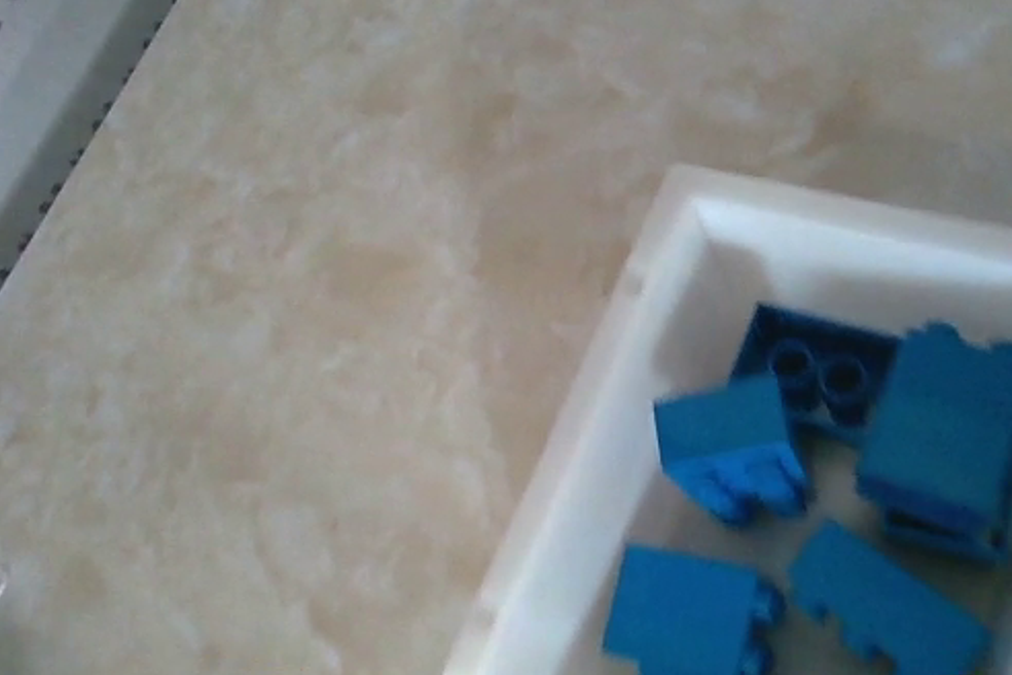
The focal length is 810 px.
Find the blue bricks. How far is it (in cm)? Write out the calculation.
Position in the image: (819, 593)
Opposite edges: (855, 653), (913, 576)
Span in pixels = √((913 − 855)² + (653 − 576)²) = 96 px
True span ≈ 2.4 cm
Depth = focal length × true span / span in pixels = 810 × 2.4 / 96 = 20.2 cm
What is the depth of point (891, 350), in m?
0.23
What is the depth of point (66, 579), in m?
0.34
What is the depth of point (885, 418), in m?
0.19
